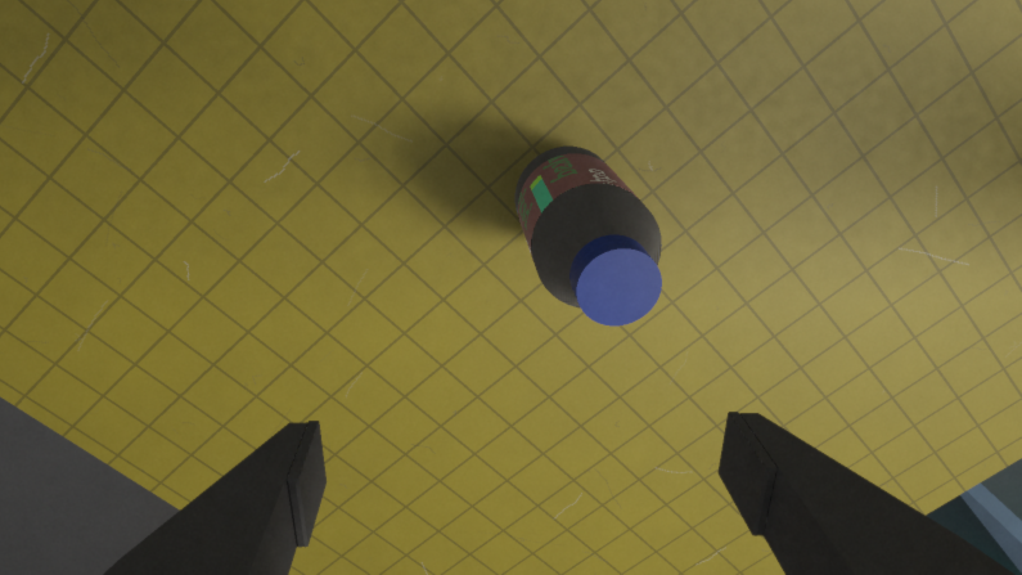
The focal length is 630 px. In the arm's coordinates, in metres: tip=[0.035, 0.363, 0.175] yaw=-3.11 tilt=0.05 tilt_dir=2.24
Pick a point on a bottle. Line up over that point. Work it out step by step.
Bottle: pixel (589, 236)
Where the gripper would land: (474, 171)
Gap right in the picture ≈ 0.037 m
Gap up in the picture ≈ -0.001 m
Picture right, in the arm's axes = (cos(yaw), sin(yaw)) = (cos(-3.11), sin(-3.11)) = (-1.000, -0.032)
Picture up, in the arm's axes = (-sin(yaw), cos(yaw)) = (0.032, -1.000)
Move = gap right * picture right + gap up * picture up = 0.037 * (-1.000, -0.032) + (-0.001) * (0.032, -1.000) = (-0.037, 0.000) m
Target = tip + move = (0.035, 0.363) + (-0.037, 0.000) = (-0.002, 0.363) m
Length of the move = sqrt((-0.037)^2 + 0.000^2) = 0.037 m
Lined up before moving (within 0.02 m)? 0.037 >= 0.02, so no
